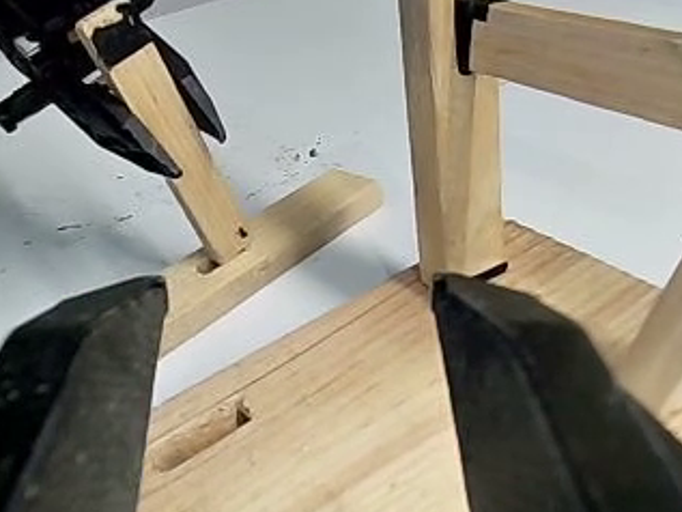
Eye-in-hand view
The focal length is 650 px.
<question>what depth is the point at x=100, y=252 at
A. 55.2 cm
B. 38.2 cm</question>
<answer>B.</answer>
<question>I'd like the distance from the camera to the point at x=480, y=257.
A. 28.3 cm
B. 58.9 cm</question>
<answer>A.</answer>
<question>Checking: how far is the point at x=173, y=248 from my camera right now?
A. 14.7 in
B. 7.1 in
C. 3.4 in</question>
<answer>A.</answer>
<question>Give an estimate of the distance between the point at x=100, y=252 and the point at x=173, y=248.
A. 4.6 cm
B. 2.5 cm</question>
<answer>A.</answer>
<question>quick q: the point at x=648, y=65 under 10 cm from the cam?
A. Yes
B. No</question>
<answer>B.</answer>
